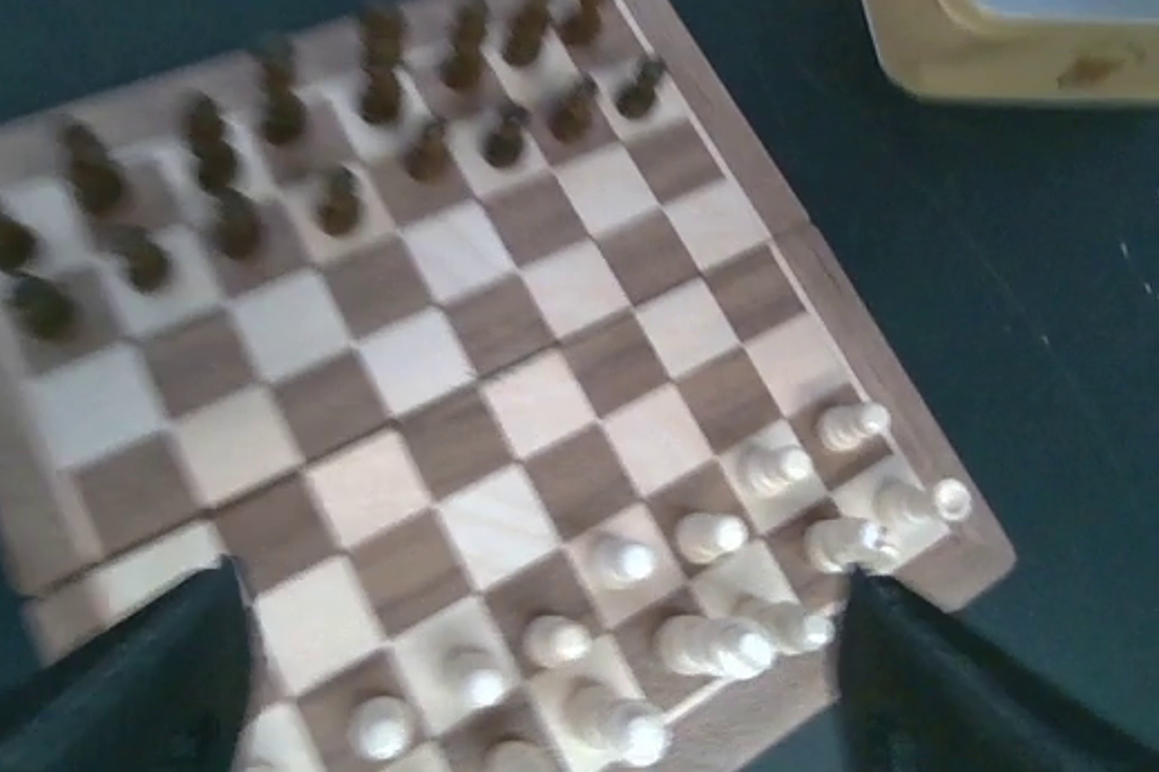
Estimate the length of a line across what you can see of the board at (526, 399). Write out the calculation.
True span ≈ 28.8 cm
Edges: (21, 592), (845, 279)
Apparent span = √((845 - 21)² + (592 - 279)²) = 881 px
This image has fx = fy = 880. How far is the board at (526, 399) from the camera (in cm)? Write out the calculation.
Distance from the camera = focal length · true span / apparent span = 880 · 28.8 / 881 = 28.8 cm
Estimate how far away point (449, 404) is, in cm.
28.3
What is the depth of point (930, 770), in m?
0.075
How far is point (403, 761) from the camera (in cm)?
24.8
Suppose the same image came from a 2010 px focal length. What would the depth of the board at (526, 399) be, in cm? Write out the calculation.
Distance from the camera = focal length · true span / apparent span = 2010 · 28.8 / 881 = 65.7 cm
